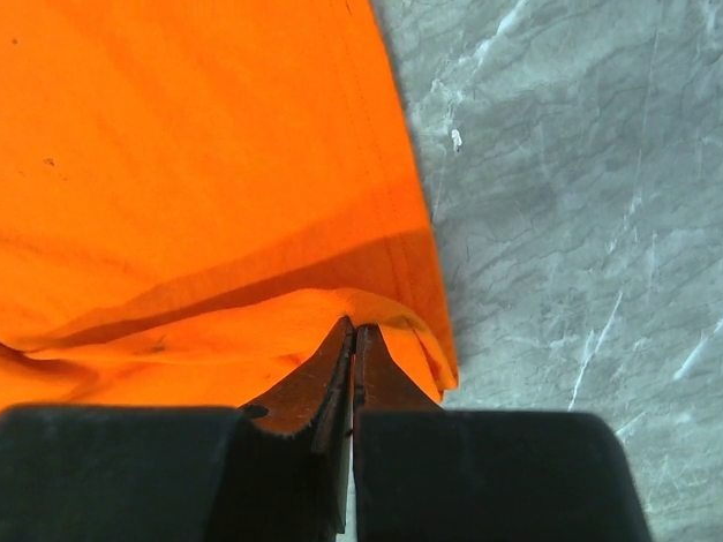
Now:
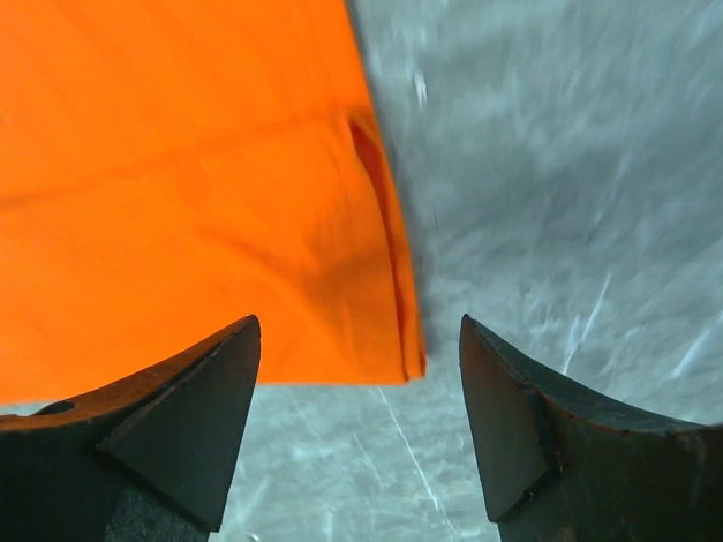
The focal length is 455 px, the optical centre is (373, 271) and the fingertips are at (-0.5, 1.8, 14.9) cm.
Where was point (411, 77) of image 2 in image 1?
[448, 132]
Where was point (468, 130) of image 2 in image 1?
[499, 176]
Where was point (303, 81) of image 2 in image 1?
[350, 137]
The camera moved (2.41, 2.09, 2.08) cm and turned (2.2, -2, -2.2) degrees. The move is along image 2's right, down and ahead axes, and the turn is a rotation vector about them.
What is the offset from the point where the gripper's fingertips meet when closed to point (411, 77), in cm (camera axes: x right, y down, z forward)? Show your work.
Same point in image 1: (448, 132)
Lens distortion: small
Without the rotation = (448, 132) rotated by (-2.2, 2, 2.2) degrees = (468, 153)
Shift in y = 153 - 77 = 76 px
Pixels from centre = 153 - 271 = -118 px
Depth = (focal length · move down - pixels from centre · move ahead) / shift = (455 · 2.09 - (-118) · 2.08) / 76 = (950.95 - (-245.44)) / 76 = 1196.39 / 76 = 15.7 cm
Right of the camera = (x - centre x) · depth / focal length = (411 - 373) · 15.7 / 455 = 1.3 cm
Down from the camera = (y - centre y) · depth / focal length = (77 - 271) · 15.7 / 455 = -6.7 cm
From the fingertips = (right, down, depth) - fingertips = (1.3, -6.7, 15.7) - (-0.5, 1.8, 14.9) = (1.8, -8.5, 0.8) cm
Between the fingers? no
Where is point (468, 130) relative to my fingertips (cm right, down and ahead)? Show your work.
Same point in image 1: (499, 176)
Lens distortion: small
Without the rotation = (499, 176) rotated by (-2.2, 2, 2.2) degrees = (519, 198)
Shift in y = 198 - 130 = 68 px
Pixels from centre = 198 - 271 = -73 px
Depth = (focal length · move down - pixels from centre · move ahead) / shift = (455 · 2.09 - (-73) · 2.08) / 68 = (950.95 - (-151.84)) / 68 = 1102.79 / 68 = 16.2 cm
Right of the camera = (x - centre x) · depth / focal length = (468 - 373) · 16.2 / 455 = 3.4 cm
Down from the camera = (y - centre y) · depth / focal length = (130 - 271) · 16.2 / 455 = -5.0 cm
From the fingertips = (right, down, depth) - fingertips = (3.4, -5.0, 16.2) - (-0.5, 1.8, 14.9) = (3.9, -6.8, 1.3) cm
Between the fingers? no
